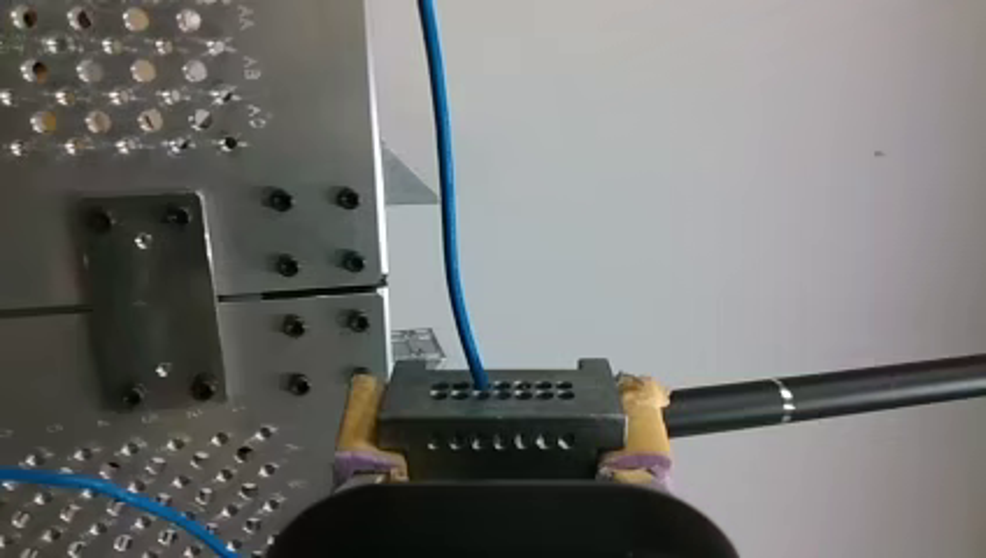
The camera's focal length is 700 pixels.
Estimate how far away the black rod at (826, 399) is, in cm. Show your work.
Real span ≈ 2.9 cm
Endpoints: (823, 372), (829, 416)
Span in the image = √((829 - 823)² + (416 - 372)²) = 44 px
Distance from the camera = focal length × real span / span in the image = 700 × 2.9 / 44 = 46.1 cm
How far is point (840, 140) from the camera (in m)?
0.494
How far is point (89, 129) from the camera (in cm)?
29.3
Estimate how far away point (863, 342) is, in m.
0.543
